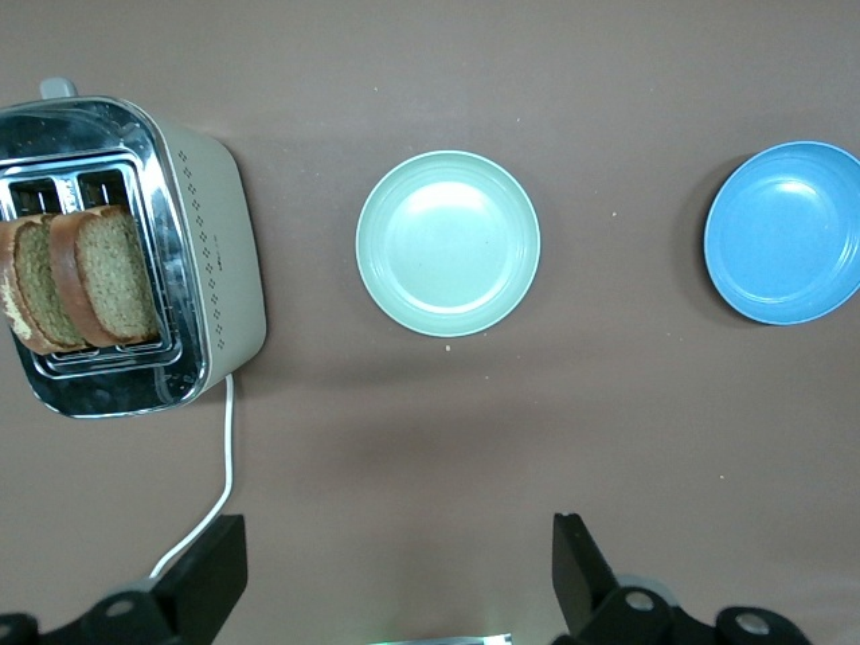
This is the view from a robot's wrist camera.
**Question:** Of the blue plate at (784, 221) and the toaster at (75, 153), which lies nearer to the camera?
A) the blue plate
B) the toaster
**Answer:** B)

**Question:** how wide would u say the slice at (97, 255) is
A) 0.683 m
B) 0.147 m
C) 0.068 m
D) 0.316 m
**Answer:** C)

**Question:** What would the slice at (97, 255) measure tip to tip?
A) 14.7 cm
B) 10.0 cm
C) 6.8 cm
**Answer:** B)

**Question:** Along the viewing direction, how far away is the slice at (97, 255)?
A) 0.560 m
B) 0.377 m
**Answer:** B)

